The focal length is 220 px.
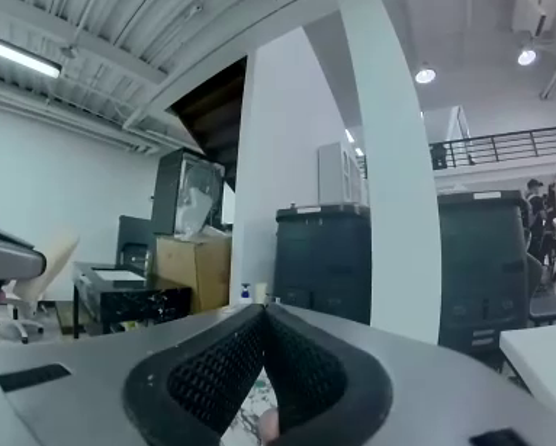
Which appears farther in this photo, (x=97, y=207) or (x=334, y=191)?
(x=97, y=207)

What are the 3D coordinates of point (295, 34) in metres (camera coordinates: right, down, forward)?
(0.257, -2.389, 2.211)

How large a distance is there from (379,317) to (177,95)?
266.7 centimetres

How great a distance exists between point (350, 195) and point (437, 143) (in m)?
4.311

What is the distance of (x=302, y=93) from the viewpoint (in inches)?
86.31

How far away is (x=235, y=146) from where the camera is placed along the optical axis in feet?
8.788

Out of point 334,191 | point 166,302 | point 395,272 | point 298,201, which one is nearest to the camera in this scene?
point 395,272

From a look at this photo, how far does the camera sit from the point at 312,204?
7.205 feet

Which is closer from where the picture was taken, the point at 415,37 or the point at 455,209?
the point at 455,209

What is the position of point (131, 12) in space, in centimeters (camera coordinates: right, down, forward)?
(-127.7, -182.6, 116.8)

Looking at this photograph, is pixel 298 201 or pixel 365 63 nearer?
pixel 365 63

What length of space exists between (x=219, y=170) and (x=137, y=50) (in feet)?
5.355

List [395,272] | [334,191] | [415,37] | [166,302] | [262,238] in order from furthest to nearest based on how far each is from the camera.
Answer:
[415,37] > [334,191] > [262,238] > [166,302] > [395,272]

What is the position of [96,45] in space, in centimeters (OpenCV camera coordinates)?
(-177.3, -170.1, 132.7)

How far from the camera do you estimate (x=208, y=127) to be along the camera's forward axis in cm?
268.8

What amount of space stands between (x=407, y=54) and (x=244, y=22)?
11.968 ft

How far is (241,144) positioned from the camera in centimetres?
144.0

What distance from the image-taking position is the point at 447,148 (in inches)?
182.10

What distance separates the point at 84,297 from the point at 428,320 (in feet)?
5.362

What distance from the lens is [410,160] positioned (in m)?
0.645

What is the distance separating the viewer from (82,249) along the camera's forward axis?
2702 millimetres

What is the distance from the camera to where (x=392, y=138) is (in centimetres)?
67.9

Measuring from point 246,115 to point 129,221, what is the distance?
2.682 m
